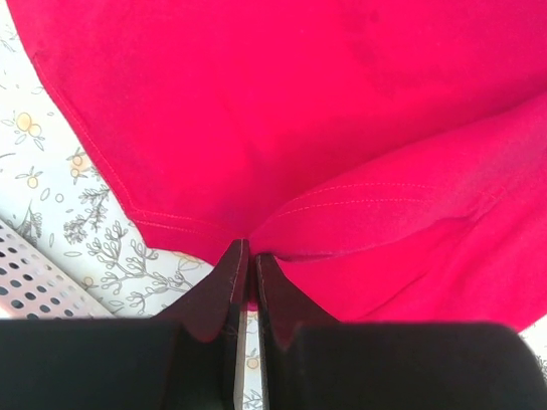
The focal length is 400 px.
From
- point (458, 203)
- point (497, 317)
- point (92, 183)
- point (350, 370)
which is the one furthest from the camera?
point (92, 183)

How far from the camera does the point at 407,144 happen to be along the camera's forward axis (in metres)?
0.238

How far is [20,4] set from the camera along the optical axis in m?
0.237

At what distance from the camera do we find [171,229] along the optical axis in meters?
0.261

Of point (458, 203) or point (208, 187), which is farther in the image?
point (208, 187)

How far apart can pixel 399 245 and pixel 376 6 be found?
0.138 metres

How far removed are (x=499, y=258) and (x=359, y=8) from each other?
0.167 m

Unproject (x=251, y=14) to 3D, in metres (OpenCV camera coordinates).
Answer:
(-0.013, -0.111, 0.229)

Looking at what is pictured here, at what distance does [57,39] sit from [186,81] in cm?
8.6

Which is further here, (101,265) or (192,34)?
(101,265)

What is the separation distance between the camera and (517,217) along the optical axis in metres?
0.235

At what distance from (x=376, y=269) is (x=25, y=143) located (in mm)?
250

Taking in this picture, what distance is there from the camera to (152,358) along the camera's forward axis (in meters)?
0.031

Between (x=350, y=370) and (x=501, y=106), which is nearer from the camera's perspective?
(x=350, y=370)

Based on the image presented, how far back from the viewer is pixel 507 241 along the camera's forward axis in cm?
23.8

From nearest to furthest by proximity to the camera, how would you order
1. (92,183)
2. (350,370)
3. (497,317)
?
1. (350,370)
2. (497,317)
3. (92,183)

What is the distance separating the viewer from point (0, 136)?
264mm

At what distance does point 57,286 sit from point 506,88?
0.298m

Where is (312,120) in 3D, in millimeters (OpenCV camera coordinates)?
(23, -51, 237)

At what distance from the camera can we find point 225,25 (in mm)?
231

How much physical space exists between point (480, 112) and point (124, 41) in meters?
0.217

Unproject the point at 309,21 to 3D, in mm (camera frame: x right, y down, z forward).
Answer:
(20, -105, 226)

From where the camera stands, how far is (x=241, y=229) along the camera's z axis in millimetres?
258
